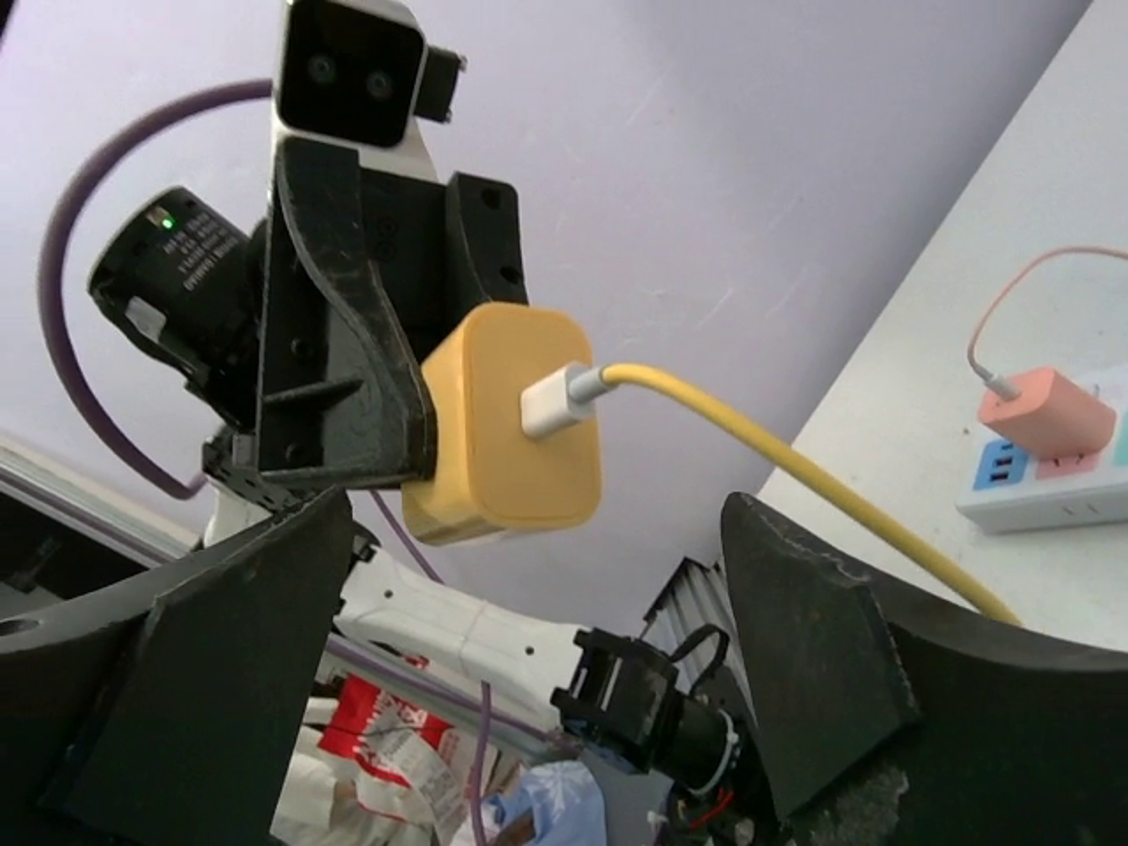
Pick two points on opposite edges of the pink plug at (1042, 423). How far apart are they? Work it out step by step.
Actual size ≈ 4.4 cm
Edge pixels: (1025, 450), (1071, 381)
Size in the image = √((1071 - 1025)² + (450 - 381)²) = 83 px
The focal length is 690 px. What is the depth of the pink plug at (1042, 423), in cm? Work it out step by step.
Distance from the camera = focal length · actual size / size in the image = 690 · 4.4 / 83 = 36.6 cm
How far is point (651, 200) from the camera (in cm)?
75.0
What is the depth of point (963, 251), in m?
0.63
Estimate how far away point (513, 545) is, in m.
0.83
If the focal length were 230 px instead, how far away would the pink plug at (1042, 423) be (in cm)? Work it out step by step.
Distance from the camera = focal length · actual size / size in the image = 230 · 4.4 / 83 = 12.2 cm
